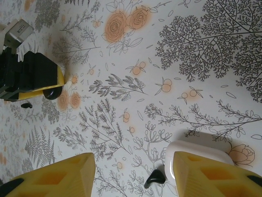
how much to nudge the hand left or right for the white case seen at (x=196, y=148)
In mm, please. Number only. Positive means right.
57
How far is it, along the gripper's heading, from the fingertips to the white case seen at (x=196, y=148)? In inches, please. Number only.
1.6
